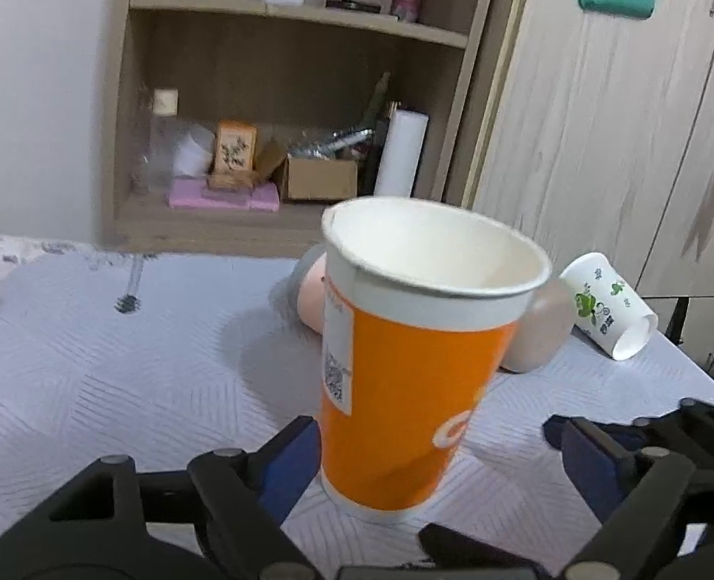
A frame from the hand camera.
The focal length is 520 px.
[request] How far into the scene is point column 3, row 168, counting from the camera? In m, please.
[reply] ~0.903 metres
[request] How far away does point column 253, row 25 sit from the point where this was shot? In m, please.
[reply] ~0.841 metres
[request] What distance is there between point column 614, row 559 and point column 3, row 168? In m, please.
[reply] ~1.204 metres
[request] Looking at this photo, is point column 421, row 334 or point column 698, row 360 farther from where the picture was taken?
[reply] Point column 698, row 360
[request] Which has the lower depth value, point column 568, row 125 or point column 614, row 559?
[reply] Point column 614, row 559
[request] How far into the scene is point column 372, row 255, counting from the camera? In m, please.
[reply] ~0.212 metres
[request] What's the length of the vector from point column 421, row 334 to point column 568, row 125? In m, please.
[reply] ~0.646 metres
